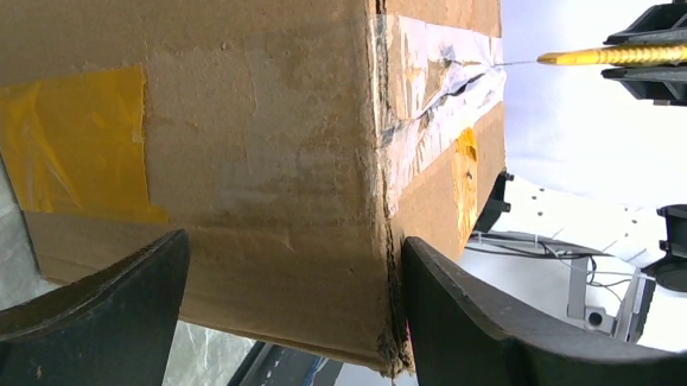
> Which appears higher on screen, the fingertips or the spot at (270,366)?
The fingertips are higher in the image.
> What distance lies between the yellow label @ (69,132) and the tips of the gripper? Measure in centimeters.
Around 9.5 cm to the yellow label @ (69,132).
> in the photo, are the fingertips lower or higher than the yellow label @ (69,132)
In the photo, the fingertips appear lower than the yellow label @ (69,132).
